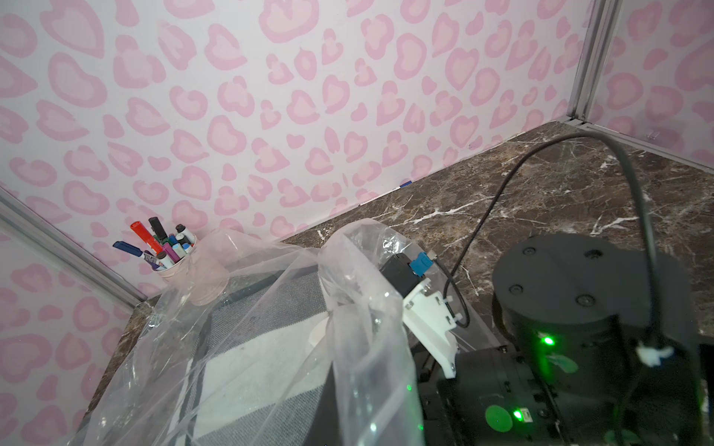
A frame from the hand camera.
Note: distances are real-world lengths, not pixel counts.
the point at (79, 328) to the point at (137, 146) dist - 37.8cm
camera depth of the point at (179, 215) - 55.6cm
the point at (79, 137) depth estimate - 43.8cm
